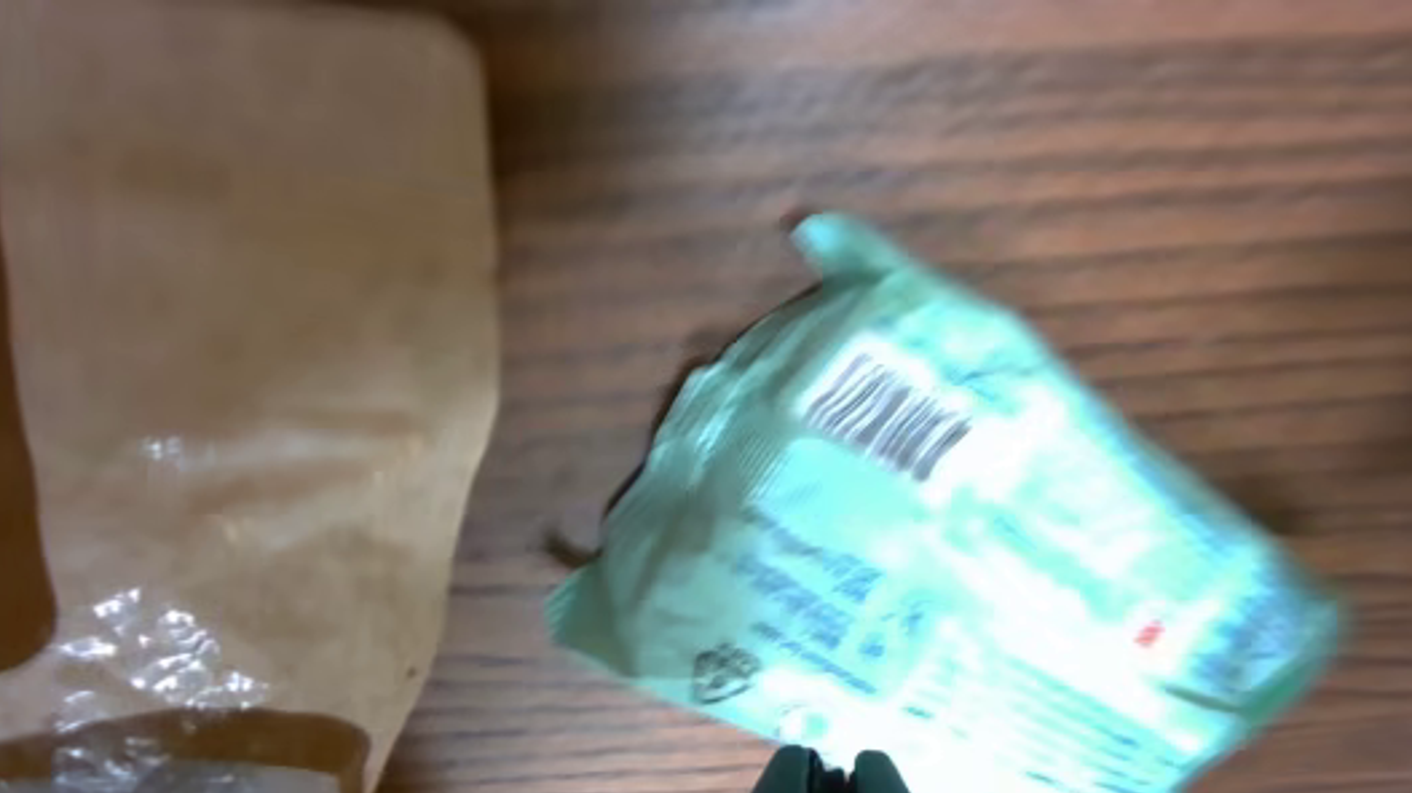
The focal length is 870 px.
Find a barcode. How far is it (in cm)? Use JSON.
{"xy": [872, 411], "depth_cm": 12.2}
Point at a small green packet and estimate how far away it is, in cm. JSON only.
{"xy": [920, 574], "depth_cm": 13.1}
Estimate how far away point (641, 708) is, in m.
0.155
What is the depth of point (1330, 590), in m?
0.182
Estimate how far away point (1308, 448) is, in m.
0.163
